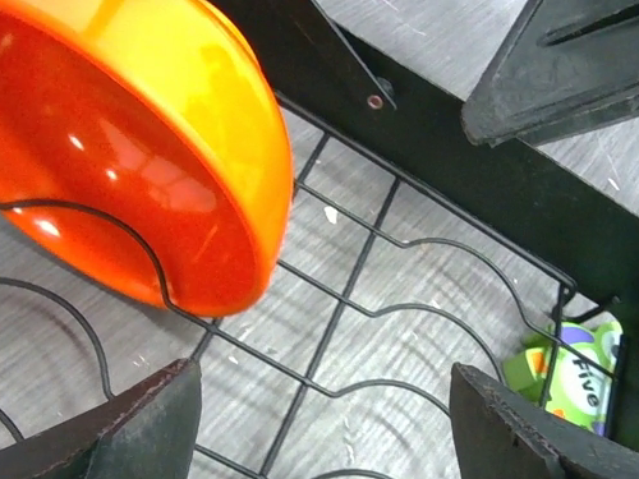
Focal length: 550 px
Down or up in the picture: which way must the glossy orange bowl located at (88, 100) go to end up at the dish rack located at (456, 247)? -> Down.
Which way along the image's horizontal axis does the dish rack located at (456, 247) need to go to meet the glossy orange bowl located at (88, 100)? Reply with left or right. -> Left.
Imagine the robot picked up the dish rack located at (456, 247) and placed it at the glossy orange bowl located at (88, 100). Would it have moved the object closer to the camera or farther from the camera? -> Closer.
